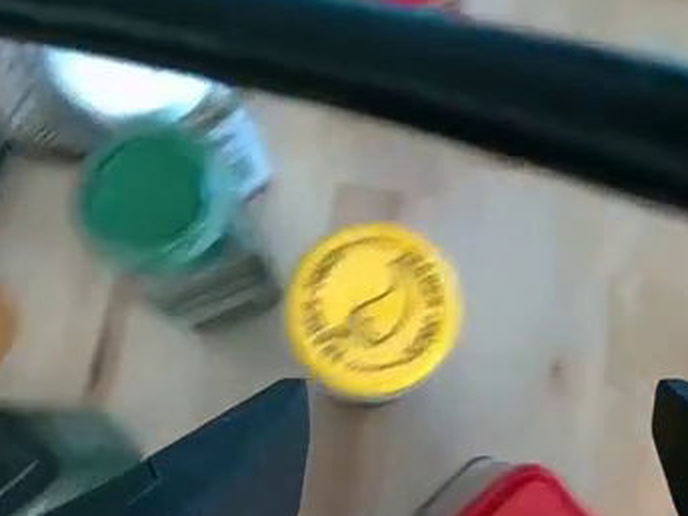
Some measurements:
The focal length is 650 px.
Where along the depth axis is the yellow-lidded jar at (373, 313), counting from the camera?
Approx. 17.7 centimeters.
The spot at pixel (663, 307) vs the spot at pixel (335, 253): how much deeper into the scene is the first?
Approx. 10.3 centimeters.
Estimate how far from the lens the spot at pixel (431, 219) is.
Approx. 29.8 centimeters.
